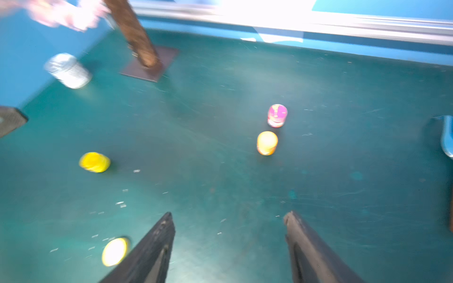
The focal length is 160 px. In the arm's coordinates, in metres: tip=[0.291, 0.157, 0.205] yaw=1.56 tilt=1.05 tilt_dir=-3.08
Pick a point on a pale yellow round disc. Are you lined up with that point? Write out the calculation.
Pale yellow round disc: at (115, 251)
Where the gripper would land if lowered vertically: (241, 236)
Error right in the image: about -0.210 m
Error up in the image: about -0.022 m
Image right, in the arm's axes = (cos(yaw), sin(yaw)) = (cos(1.56), sin(1.56)) = (0.011, 1.000)
Image up, in the arm's axes = (-sin(yaw), cos(yaw)) = (-1.000, 0.011)
Move = error right * image right + error up * image up = -0.210 * (0.011, 1.000) + (-0.022) * (-1.000, 0.011) = (0.020, -0.210) m
New position = tip + move = (0.291, 0.157) + (0.020, -0.210) = (0.311, -0.053) m
Length of the move = sqrt(0.020^2 + (-0.210)^2) = 0.211 m
Lined up (within 0.02 m)? 0.211 >= 0.02, so no
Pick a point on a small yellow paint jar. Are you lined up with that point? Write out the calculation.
Small yellow paint jar: at (94, 161)
Where the gripper would land if lowered vertically: (241, 236)
Error right in the image: about -0.293 m
Error up in the image: about 0.118 m
Image right, in the arm's axes = (cos(yaw), sin(yaw)) = (cos(1.56), sin(1.56)) = (0.011, 1.000)
Image up, in the arm's axes = (-sin(yaw), cos(yaw)) = (-1.000, 0.011)
Move = error right * image right + error up * image up = -0.293 * (0.011, 1.000) + 0.118 * (-1.000, 0.011) = (-0.121, -0.292) m
New position = tip + move = (0.291, 0.157) + (-0.121, -0.292) = (0.170, -0.135) m
Length of the move = sqrt((-0.121)^2 + (-0.292)^2) = 0.316 m
Lined up (within 0.02 m)? 0.316 >= 0.02, so no
